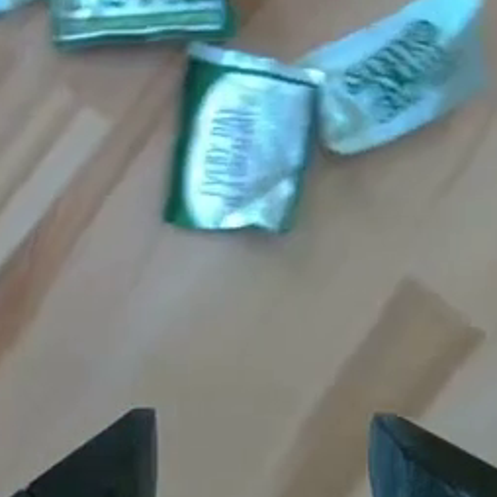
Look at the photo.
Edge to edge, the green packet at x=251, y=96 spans thirty-eight millimetres.
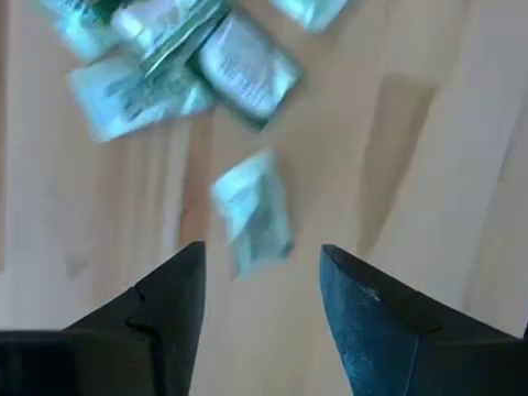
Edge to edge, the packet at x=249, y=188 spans thirty-three millimetres.
